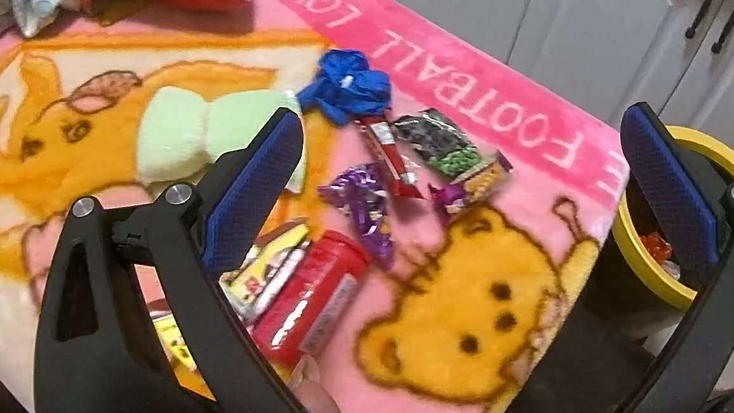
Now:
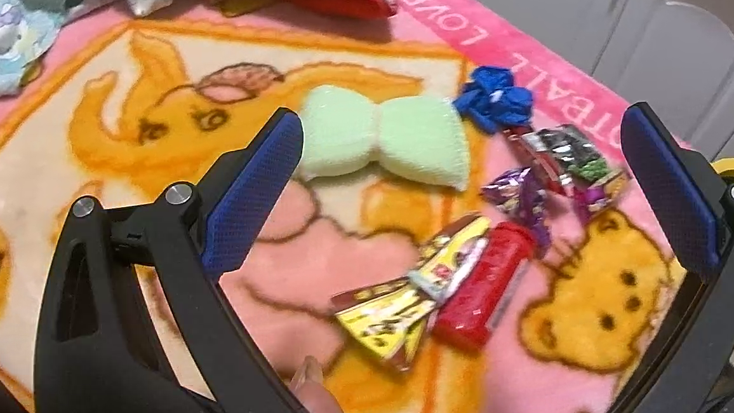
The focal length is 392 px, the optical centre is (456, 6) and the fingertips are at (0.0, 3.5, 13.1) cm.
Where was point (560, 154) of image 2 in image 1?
[420, 145]
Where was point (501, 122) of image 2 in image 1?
[350, 112]
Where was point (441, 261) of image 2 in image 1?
[253, 273]
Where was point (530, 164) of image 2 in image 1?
[376, 160]
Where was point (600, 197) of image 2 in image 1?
[460, 195]
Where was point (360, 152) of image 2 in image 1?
[186, 156]
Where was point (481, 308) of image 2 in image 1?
[292, 328]
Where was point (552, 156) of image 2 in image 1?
[404, 148]
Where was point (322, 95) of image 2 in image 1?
[160, 97]
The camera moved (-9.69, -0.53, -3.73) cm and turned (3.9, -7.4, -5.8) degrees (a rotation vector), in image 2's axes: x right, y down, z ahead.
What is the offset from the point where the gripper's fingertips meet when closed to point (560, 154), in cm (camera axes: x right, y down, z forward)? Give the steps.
Match in image 1: (420, 145)
Lens distortion: too large to triangulate
Depth ~ 32.6 cm
Right of the camera ~ 9.4 cm
Down from the camera ~ 13.3 cm
From the fingertips = (right, down, depth) - fingertips = (9.4, 13.3, 32.6) - (0.0, 3.5, 13.1) = (9.4, 9.8, 19.5) cm
Is that point where the fingertips would close? no
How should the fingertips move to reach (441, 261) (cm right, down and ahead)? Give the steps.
Match in image 1: (253, 273)
Lens distortion: too large to triangulate
Depth ~ 19.7 cm
Right of the camera ~ -0.9 cm
Down from the camera ~ 15.2 cm
From the fingertips = (right, down, depth) - fingertips = (-0.9, 15.2, 19.7) - (0.0, 3.5, 13.1) = (-0.9, 11.7, 6.6) cm
Is that point where the fingertips would close? no
